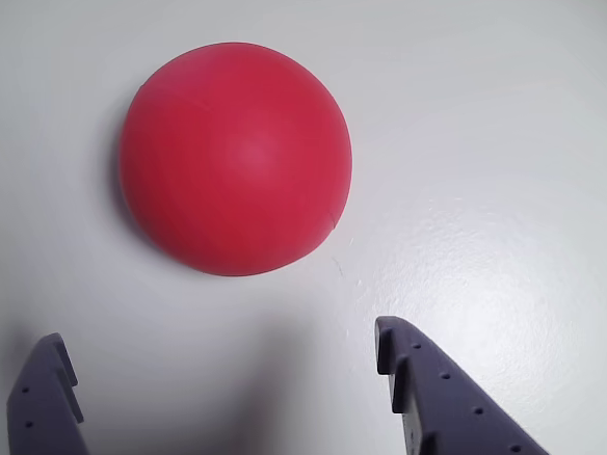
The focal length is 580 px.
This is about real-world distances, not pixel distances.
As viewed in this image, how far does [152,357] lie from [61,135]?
0.093 meters

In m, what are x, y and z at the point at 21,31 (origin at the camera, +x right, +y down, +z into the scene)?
(-0.133, -0.090, 0.217)

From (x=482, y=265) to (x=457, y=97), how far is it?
2.46 inches

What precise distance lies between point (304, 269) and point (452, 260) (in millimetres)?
49

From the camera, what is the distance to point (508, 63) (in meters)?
0.200

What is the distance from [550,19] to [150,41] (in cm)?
16.6

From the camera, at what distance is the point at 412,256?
184mm

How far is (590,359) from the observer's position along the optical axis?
0.562ft

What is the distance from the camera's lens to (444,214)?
0.187 metres

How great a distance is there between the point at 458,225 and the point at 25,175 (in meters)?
0.163

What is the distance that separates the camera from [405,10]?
0.208m

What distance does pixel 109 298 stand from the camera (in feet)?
0.602

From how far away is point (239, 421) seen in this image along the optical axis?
172 mm

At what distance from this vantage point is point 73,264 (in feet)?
0.614

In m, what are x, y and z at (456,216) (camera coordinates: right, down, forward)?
(0.051, -0.004, 0.186)

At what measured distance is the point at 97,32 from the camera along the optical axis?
0.213 m

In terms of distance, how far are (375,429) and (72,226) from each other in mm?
126

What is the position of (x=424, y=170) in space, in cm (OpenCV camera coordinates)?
(4.1, -1.9, 19.1)
